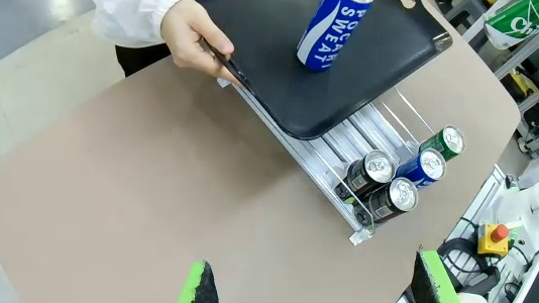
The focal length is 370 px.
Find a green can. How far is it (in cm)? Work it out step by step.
Position in the image: (449, 141)
Opposite edges: (435, 134), (451, 158)
Size in the image = √((451 − 435)² + (158 − 134)²) = 29 px
Physical size ≈ 4.8 cm
Distance from the camera = focal length × physical size / size in the image = 370 × 4.8 / 29 = 61.2 cm
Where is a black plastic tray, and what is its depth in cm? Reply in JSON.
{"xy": [262, 0], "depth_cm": 52.7}
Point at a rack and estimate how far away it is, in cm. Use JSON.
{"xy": [372, 128], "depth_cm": 69.7}
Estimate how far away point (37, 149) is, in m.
0.50
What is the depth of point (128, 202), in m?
0.52
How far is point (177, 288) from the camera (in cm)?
49.8
